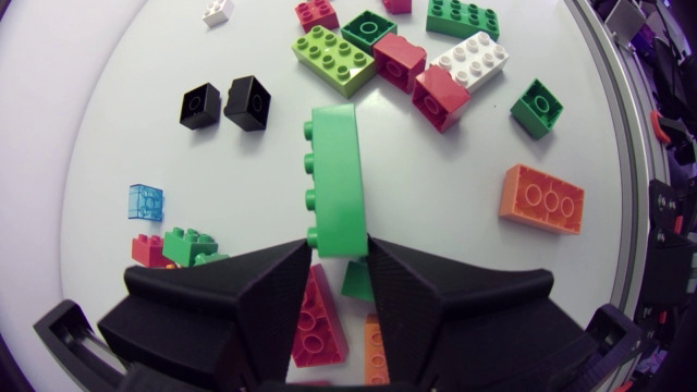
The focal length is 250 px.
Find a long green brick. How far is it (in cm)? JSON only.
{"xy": [335, 180], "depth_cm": 10.9}
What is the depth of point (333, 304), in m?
0.141
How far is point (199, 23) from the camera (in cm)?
25.2
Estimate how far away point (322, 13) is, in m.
0.179
